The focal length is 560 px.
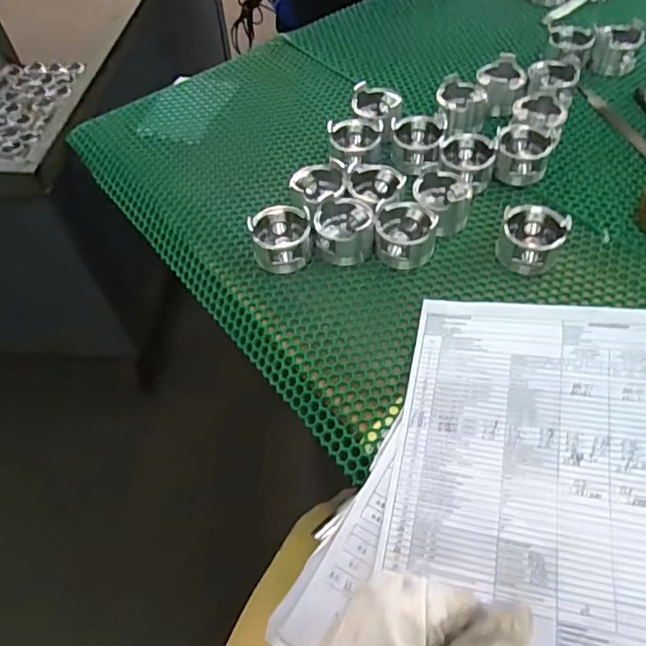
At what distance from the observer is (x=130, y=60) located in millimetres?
995

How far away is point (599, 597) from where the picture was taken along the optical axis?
0.380 meters

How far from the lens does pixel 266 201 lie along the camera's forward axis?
682 mm

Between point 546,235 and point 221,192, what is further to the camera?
point 221,192

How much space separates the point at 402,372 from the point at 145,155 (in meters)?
0.462

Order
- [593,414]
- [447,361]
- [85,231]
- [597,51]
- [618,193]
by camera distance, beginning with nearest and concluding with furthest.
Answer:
[593,414]
[447,361]
[618,193]
[597,51]
[85,231]

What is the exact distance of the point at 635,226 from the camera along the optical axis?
0.607 meters

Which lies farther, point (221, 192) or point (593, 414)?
point (221, 192)

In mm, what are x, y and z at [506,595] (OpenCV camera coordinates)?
(128, 191, 389)

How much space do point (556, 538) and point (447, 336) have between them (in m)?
0.191

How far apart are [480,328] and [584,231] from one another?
200 mm

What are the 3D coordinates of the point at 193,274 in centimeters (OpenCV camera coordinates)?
(-14.6, -5.5, 62.9)

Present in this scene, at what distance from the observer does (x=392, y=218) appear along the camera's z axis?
60.3cm

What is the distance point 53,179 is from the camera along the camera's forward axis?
76.0 centimetres

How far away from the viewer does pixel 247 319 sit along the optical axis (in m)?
0.580

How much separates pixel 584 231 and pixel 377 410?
1.037ft

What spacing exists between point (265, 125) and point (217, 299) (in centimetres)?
29.9

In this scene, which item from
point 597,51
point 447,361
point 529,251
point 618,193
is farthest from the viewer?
point 597,51

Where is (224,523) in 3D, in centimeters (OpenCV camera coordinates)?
(-15.6, 31.7, 87.8)

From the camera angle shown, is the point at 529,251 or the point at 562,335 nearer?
the point at 562,335

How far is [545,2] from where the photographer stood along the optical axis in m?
0.909

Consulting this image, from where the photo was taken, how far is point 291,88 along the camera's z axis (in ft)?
2.677

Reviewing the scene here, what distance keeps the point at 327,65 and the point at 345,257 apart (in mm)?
405
